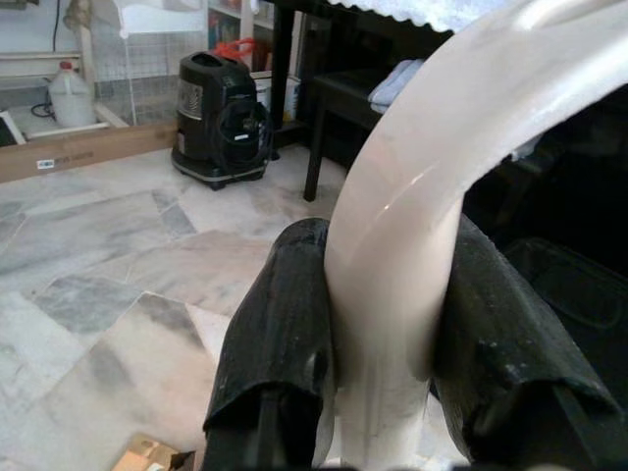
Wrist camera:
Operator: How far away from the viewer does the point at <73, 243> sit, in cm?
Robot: approx. 111.1 centimetres
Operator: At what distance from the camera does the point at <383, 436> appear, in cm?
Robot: approx. 8.4 centimetres
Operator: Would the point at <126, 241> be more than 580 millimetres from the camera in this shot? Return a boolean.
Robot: true
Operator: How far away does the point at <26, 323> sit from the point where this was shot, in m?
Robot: approx. 0.893 metres
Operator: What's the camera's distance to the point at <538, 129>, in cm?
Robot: approx. 7.5 centimetres
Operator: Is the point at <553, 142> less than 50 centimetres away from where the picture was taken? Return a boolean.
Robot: false
